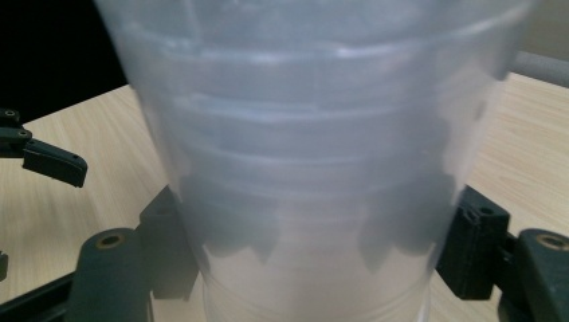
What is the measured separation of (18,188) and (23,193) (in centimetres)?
1.3

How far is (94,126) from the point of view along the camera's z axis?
35.0cm

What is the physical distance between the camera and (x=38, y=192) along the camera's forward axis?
10.77 inches

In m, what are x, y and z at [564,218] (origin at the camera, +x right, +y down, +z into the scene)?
(0.199, 0.041, 0.206)

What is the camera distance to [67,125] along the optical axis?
1.171ft

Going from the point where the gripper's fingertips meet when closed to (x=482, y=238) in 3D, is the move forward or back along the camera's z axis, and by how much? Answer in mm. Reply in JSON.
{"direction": "back", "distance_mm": 41}

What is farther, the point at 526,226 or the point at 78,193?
the point at 78,193

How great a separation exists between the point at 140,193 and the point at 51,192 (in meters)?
0.091

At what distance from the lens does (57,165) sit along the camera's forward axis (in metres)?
0.201

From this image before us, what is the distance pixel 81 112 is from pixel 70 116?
0.013 metres

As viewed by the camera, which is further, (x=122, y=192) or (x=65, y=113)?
(x=65, y=113)

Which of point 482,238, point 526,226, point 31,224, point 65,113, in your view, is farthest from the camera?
point 65,113

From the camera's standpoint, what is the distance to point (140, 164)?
28.9 centimetres

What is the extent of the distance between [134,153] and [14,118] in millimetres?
106

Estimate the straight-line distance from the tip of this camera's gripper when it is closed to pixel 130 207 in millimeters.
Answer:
199

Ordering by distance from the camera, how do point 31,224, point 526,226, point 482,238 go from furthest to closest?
point 31,224 > point 526,226 > point 482,238

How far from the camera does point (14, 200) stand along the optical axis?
26.8 cm

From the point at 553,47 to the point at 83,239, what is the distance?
5.587 feet

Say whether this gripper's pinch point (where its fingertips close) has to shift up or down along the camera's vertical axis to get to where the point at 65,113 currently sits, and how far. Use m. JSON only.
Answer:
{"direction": "up", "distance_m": 0.069}

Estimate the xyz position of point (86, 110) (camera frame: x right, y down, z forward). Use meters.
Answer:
(-0.259, -0.066, 0.380)

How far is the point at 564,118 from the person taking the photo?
282 mm

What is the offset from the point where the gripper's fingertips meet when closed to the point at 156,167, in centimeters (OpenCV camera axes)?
(-13.3, 0.0, 17.1)

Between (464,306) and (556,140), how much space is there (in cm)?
19.7

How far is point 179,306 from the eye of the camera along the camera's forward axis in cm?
18.6

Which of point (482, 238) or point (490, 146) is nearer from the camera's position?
point (482, 238)

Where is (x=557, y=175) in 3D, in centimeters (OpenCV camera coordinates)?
(22.0, 1.2, 23.3)

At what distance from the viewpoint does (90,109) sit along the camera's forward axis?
1.250ft
